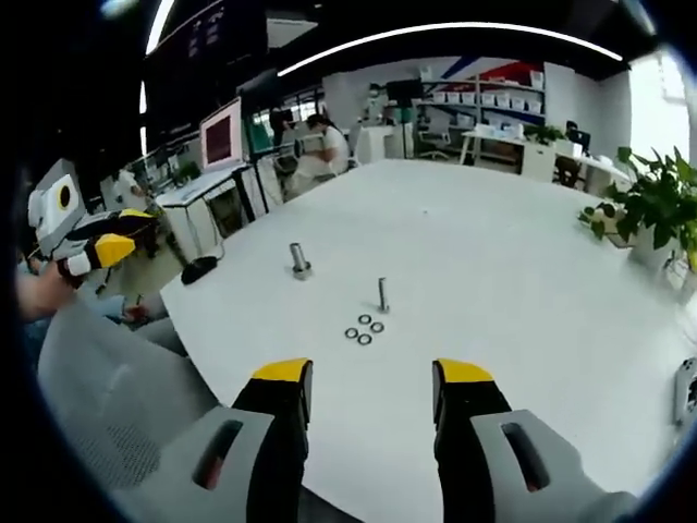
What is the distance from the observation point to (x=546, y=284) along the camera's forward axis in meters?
0.302

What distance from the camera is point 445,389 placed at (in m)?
0.076

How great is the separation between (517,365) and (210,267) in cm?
61.4

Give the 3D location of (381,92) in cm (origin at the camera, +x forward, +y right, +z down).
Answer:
(398.8, 37.2, -362.3)

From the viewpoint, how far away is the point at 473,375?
3.20 inches

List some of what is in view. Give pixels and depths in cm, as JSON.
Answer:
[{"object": "table", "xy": [501, 283], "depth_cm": 32.6}, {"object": "upright stud", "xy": [382, 294], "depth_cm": 29.9}]

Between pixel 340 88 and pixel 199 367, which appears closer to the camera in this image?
pixel 199 367

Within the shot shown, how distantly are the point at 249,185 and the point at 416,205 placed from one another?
1.930 meters

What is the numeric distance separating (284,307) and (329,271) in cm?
10.4

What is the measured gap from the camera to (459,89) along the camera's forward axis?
3526 mm

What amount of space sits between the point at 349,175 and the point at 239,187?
0.466 m

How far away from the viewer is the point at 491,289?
0.320 metres

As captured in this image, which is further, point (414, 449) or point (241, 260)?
point (241, 260)

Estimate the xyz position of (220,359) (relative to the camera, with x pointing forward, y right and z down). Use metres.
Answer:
(0.265, -0.208, 0.143)

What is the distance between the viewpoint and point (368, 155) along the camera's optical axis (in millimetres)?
3151

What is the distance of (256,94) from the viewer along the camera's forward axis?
136.7 centimetres

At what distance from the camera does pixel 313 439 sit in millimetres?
179

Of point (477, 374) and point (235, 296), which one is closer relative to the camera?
point (477, 374)
